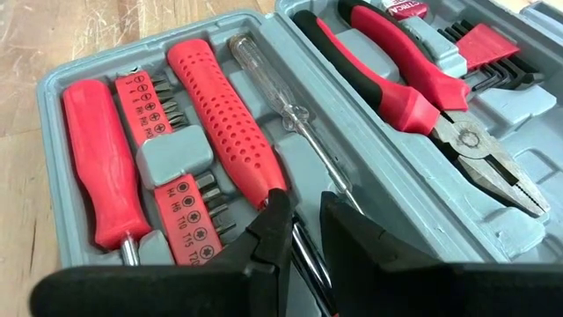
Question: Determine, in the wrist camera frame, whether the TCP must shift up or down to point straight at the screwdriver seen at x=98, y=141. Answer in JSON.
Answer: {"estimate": "up"}

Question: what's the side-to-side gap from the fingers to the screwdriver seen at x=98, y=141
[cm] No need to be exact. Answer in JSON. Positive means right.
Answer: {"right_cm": -8}

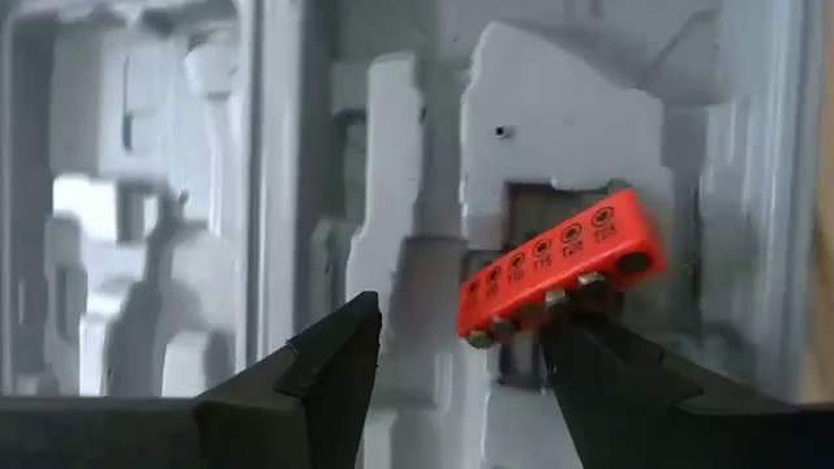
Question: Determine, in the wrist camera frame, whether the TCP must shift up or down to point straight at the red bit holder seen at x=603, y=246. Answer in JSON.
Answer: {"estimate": "up"}

